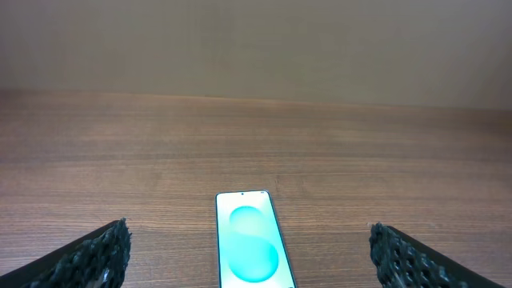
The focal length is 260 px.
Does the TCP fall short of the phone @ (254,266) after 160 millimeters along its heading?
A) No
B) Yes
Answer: A
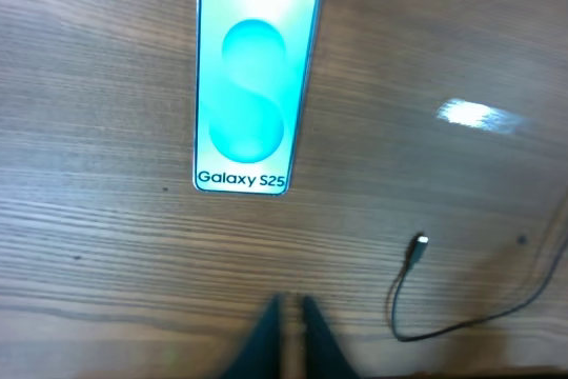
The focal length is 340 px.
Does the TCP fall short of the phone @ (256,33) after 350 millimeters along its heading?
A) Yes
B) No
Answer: B
